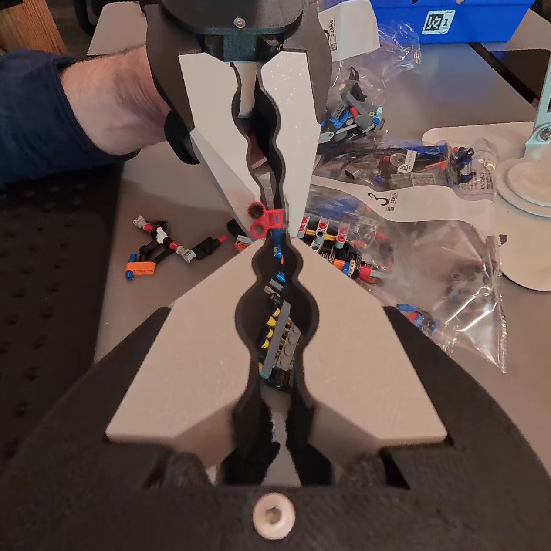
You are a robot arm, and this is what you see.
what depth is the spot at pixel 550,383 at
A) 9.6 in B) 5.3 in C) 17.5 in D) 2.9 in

A) 9.6 in

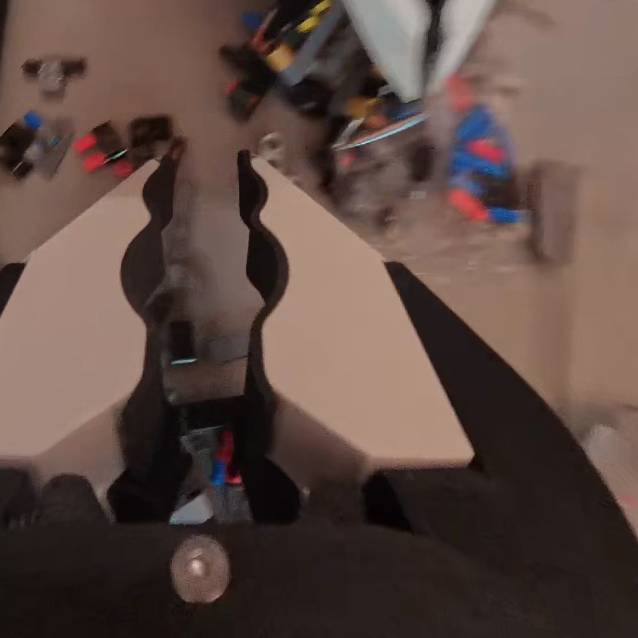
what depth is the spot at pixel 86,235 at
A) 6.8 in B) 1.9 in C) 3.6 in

C) 3.6 in

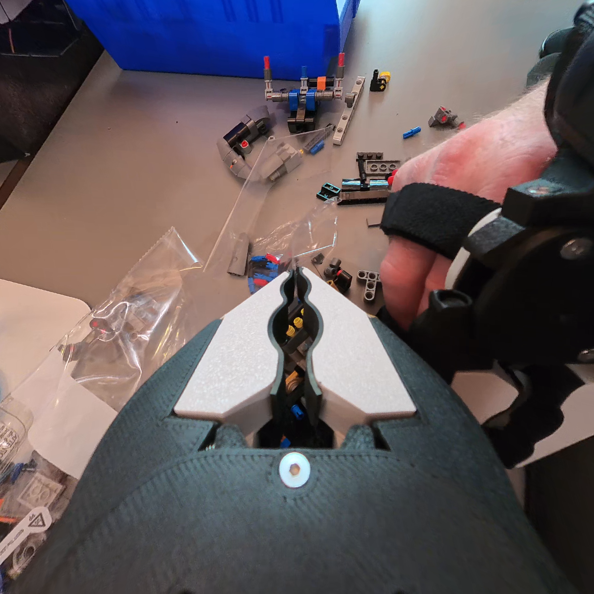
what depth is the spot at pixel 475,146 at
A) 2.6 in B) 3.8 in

B) 3.8 in

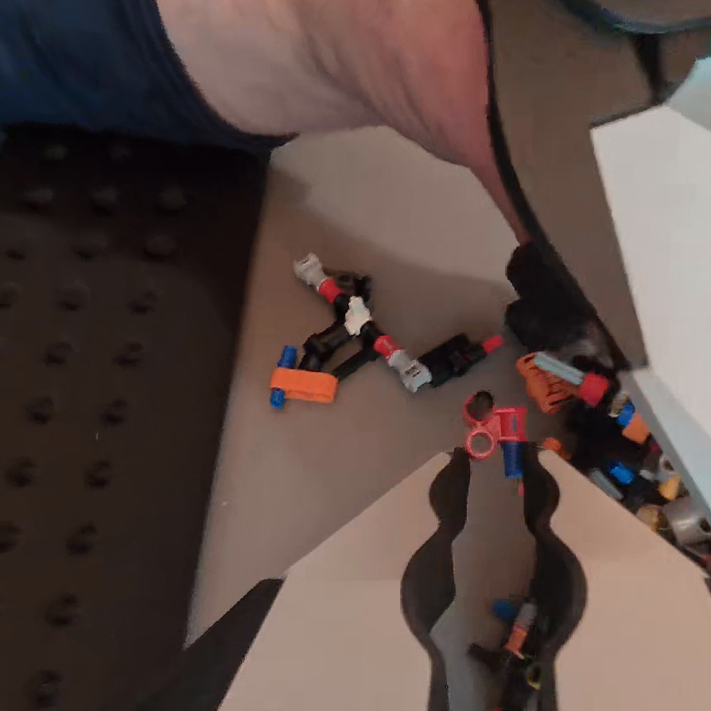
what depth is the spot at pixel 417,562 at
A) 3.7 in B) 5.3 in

A) 3.7 in

